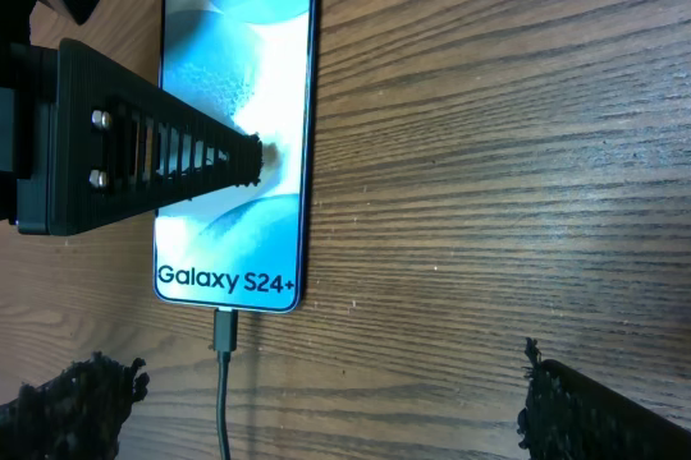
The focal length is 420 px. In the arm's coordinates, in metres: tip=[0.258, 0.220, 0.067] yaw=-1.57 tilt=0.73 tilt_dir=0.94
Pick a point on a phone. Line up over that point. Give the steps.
Phone: at (238, 56)
Going straight down, the gripper lands at: (456, 315)
Error right in the image ≈ -0.109 m
Error up in the image ≈ 0.119 m
Image right, in the arm's axes = (cos(yaw), sin(yaw)) = (cos(-1.57), sin(-1.57)) = (0.001, -1.000)
Image up, in the arm's axes = (-sin(yaw), cos(yaw)) = (1.000, 0.001)
Move = error right × image right + error up × image up = -0.109 × (0.001, -1.000) + 0.119 × (1.000, 0.001) = (0.119, 0.109) m
Target = tip + move = (0.258, 0.220) + (0.119, 0.109) = (0.377, 0.329) m
Distance to move = √(0.119² + 0.109²) = 0.161 m
Lined up before the move (within 0.02 m)? 0.161 ≥ 0.02, so no
